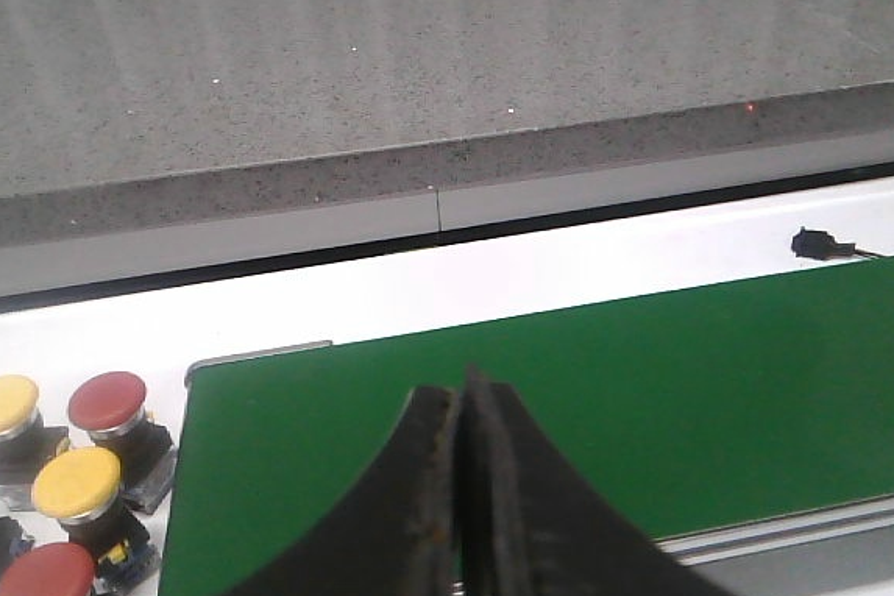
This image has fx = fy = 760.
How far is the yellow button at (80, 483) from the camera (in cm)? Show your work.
Real size ≈ 3.8 cm
Edge pixels: (33, 483), (117, 483)
Size in pixels = 117 − 33 = 84 px
Depth = focal length × real size ÷ size in pixels = 760 × 3.8 ÷ 84 = 34.4 cm
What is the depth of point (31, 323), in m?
0.56
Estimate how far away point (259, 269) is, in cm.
59.8
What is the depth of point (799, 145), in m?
0.62
